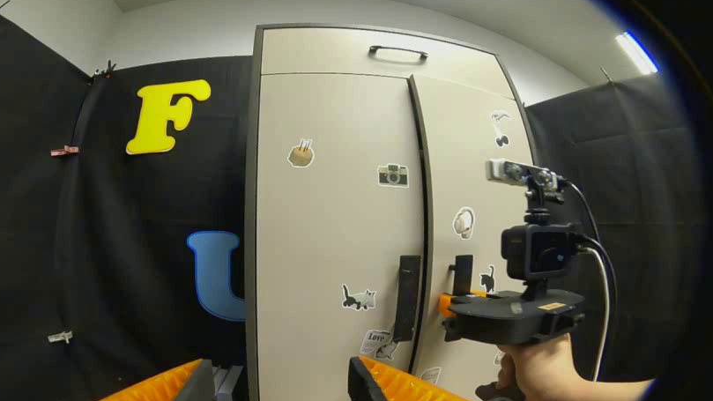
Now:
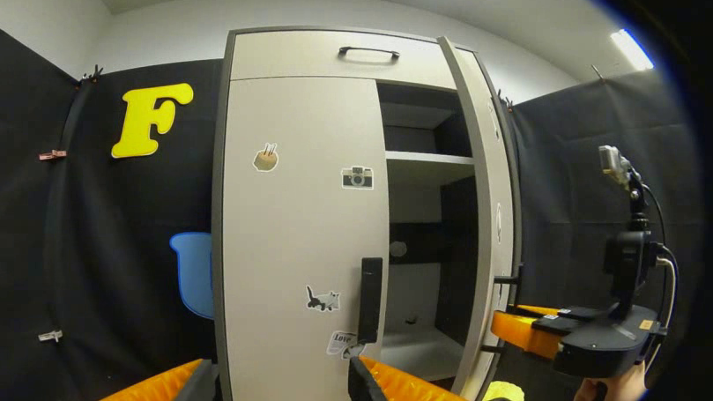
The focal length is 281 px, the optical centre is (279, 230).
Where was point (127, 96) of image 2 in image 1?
[142, 92]
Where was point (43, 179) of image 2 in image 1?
[54, 175]
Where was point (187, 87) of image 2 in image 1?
[204, 84]
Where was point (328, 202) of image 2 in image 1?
[363, 199]
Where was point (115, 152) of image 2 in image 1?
[130, 149]
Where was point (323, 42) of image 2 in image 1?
[353, 40]
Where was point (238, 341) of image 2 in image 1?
[269, 342]
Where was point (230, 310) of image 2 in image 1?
[262, 309]
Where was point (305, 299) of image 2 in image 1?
[340, 298]
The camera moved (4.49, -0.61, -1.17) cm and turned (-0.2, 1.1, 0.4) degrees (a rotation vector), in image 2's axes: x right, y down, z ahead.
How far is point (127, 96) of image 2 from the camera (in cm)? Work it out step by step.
In image 1: (142, 92)
Lens distortion: too large to triangulate
Estimated depth ≈ 83.5 cm
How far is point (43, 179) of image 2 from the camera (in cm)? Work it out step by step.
In image 1: (54, 175)
Lens distortion: too large to triangulate
Estimated depth ≈ 71.3 cm
